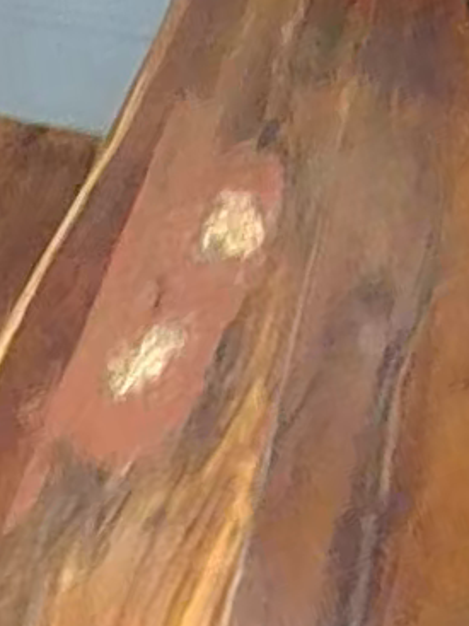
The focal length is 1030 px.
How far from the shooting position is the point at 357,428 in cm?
67.1

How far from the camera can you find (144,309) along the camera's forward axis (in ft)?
2.407

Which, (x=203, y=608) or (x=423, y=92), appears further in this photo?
(x=423, y=92)

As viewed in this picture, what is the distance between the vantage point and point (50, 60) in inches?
68.71

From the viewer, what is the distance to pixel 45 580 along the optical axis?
2.022 feet

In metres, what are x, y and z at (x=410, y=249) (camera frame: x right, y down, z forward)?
(0.131, -0.047, 0.765)

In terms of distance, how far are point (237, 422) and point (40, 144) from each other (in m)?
0.666

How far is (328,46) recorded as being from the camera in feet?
3.003

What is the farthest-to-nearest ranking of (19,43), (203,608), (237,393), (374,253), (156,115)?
(19,43)
(156,115)
(374,253)
(237,393)
(203,608)

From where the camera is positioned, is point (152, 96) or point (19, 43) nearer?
point (152, 96)

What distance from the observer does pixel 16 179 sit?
1.227 metres

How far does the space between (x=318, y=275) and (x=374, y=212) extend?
0.080 metres

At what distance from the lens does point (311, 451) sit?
2.187 feet

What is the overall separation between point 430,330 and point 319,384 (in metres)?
0.090

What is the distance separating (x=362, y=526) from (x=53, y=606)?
18.1 centimetres

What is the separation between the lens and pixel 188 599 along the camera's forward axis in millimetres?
610

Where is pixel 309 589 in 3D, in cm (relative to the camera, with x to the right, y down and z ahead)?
(4.3, 15.4, 60.9)

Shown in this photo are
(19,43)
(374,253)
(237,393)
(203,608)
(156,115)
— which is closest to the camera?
(203,608)

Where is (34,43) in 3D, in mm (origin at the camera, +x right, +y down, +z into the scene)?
(-337, -453, 1718)

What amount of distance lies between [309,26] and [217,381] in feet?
1.302

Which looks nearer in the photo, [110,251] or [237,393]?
[237,393]

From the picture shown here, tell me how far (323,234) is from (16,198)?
1.776 ft

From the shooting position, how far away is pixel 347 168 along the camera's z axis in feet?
2.705
